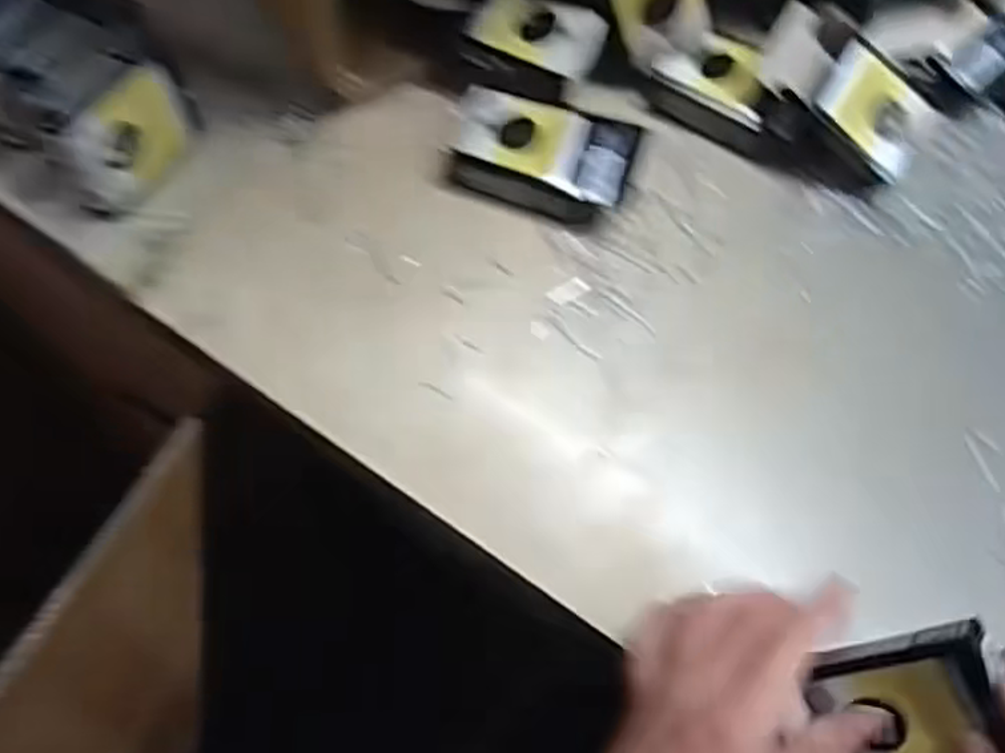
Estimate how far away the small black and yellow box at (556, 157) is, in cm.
46.6
